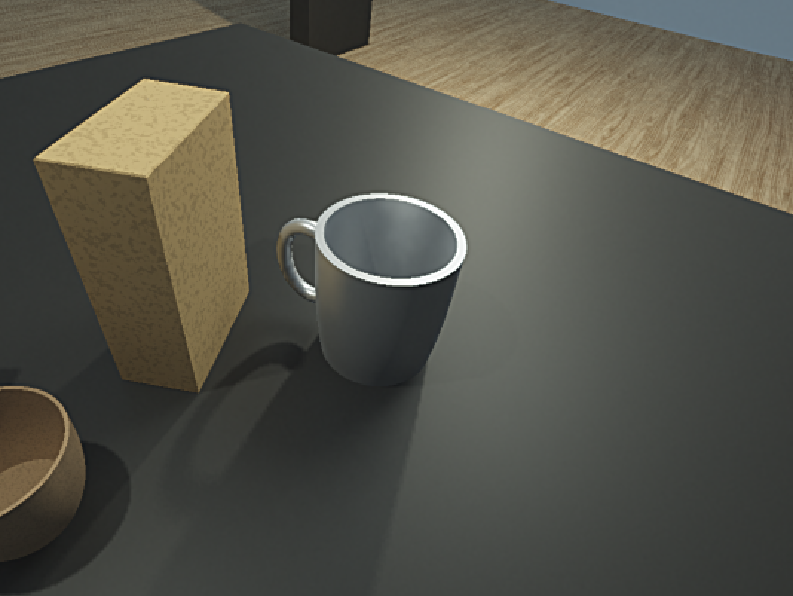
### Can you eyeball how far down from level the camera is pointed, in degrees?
43 deg

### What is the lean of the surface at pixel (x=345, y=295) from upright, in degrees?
1 deg

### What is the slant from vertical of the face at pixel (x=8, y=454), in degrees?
19 deg

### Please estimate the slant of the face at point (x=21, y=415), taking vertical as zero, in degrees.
5 deg

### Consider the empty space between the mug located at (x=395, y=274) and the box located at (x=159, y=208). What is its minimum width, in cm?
2.6 centimetres

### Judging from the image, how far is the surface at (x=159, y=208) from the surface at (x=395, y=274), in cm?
17.9 centimetres

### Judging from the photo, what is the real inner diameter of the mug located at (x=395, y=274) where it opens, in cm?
8.0 centimetres

